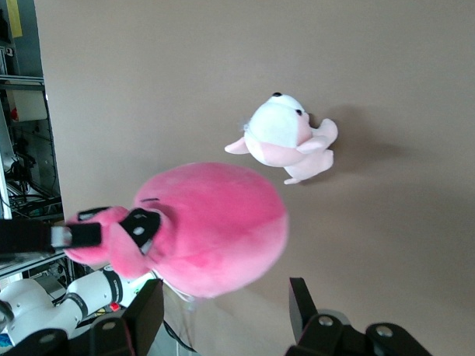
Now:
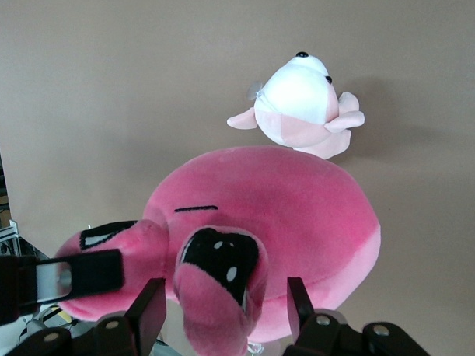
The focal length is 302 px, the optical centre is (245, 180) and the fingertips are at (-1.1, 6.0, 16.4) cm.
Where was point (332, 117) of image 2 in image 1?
[301, 142]
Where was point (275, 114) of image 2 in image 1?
[256, 142]
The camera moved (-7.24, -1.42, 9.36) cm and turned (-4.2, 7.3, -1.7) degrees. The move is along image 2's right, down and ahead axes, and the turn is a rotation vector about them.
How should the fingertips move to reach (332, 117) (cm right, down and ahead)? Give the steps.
Same point in image 1: (301, 142)
Lens distortion: small
With the camera's turn undone = (301, 142) rotated by (4.2, -7.3, 1.7) degrees = (264, 121)
Disparity in x = 264 - 332 = -68 px
Pixels from centre = 264 - 245 = 19 px
Depth = (focal length · move right - pixels from centre · move ahead) / disparity = (302 · (-7.24) - 19 · 9.36) / (-68) = (-2186.48 - 177.84) / (-68) = -2364.32 / (-68) = 34.8 cm
Right of the camera = (x - centre x) · depth / focal length = (332 - 245) · 34.8 / 302 = 10.0 cm
Down from the camera = (y - centre y) · depth / focal length = (117 - 180) · 34.8 / 302 = -7.3 cm
From the fingertips = (right, down, depth) - fingertips = (10.0, -7.3, 34.8) - (-1.1, 6.0, 16.4) = (11.1, -13.3, 18.4) cm
If I closed now, would that point be between the fingertips? no
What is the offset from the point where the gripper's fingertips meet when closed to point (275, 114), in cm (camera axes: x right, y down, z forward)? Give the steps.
Same point in image 1: (256, 142)
Lens distortion: small
With the camera's turn undone = (256, 142) rotated by (4.2, -7.3, 1.7) degrees = (219, 119)
Disparity in x = 219 - 275 = -56 px
Pixels from centre = 219 - 245 = -26 px
Depth = (focal length · move right - pixels from centre · move ahead) / disparity = (302 · (-7.24) - (-26) · 9.36) / (-56) = (-2186.48 - (-243.36)) / (-56) = -1943.12 / (-56) = 34.7 cm
Right of the camera = (x - centre x) · depth / focal length = (275 - 245) · 34.7 / 302 = 3.4 cm
Down from the camera = (y - centre y) · depth / focal length = (114 - 180) · 34.7 / 302 = -7.6 cm
From the fingertips = (right, down, depth) - fingertips = (3.4, -7.6, 34.7) - (-1.1, 6.0, 16.4) = (4.5, -13.6, 18.3) cm
If I closed now, would that point be between the fingertips? no
